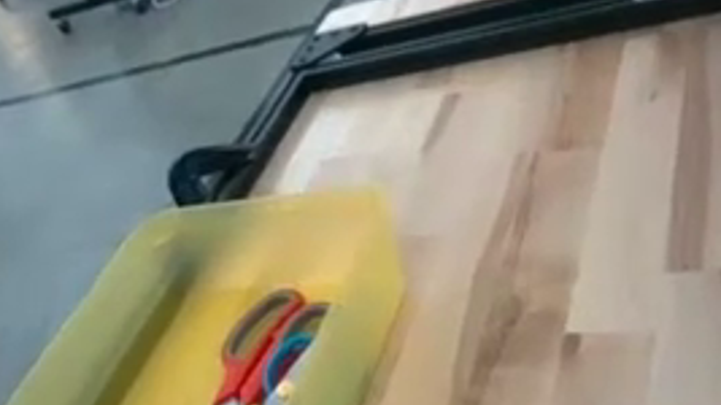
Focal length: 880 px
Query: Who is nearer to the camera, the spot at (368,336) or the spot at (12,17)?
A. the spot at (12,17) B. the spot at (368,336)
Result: B
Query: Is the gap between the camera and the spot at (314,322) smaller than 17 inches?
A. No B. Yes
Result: A
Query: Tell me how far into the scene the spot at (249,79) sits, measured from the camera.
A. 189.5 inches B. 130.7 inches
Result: B
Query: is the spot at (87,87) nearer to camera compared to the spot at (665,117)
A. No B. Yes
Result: A
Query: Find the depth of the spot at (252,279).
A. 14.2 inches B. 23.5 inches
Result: B
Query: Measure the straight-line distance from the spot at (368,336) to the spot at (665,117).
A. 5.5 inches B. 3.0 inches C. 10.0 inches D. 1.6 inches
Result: C
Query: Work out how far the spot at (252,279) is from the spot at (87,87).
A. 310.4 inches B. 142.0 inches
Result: B
